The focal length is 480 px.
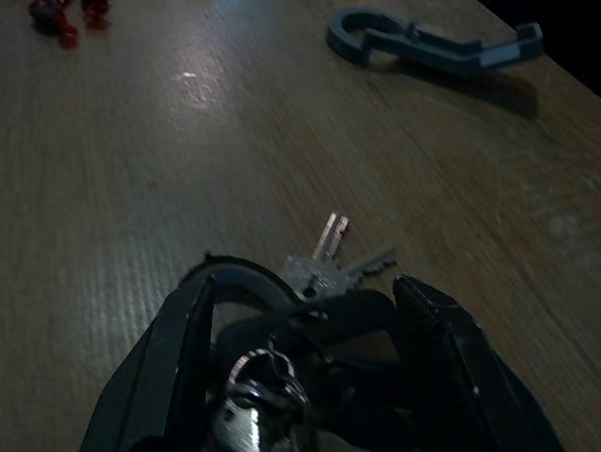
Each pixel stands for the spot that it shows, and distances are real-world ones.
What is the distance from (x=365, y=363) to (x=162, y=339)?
0.08m

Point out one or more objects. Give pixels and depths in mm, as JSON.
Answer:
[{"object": "keys", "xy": [299, 409], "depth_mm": 113}]

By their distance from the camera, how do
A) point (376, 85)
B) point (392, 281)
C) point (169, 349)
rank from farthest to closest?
point (376, 85) > point (392, 281) > point (169, 349)

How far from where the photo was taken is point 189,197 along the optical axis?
0.21m

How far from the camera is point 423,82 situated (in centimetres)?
32.3

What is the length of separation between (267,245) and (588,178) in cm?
19.8

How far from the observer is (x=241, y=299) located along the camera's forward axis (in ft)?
0.59

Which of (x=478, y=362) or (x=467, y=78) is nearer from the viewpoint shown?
(x=478, y=362)

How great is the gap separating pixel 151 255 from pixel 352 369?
0.305 ft

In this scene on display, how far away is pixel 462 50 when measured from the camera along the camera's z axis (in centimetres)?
33.0

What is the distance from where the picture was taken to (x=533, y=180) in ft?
0.89

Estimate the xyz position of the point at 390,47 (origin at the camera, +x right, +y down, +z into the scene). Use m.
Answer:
(0.060, -0.118, 0.324)

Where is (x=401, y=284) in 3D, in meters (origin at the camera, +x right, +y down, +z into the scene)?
(0.022, 0.013, 0.107)

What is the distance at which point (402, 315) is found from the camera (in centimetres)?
10.3

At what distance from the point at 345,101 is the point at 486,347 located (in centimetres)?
22.9

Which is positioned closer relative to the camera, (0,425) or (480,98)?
(0,425)

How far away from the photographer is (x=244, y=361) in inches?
5.23

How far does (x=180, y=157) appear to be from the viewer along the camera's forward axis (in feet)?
0.75
